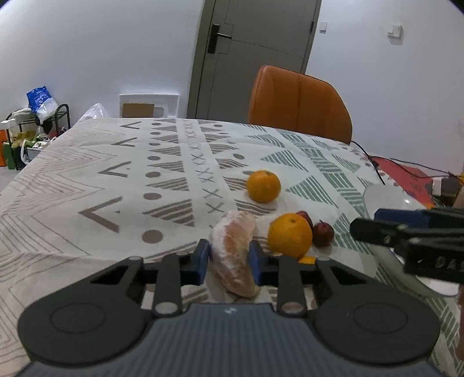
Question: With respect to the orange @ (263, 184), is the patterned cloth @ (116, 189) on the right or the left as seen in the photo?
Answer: Left.

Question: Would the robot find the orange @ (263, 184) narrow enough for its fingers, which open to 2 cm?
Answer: No.

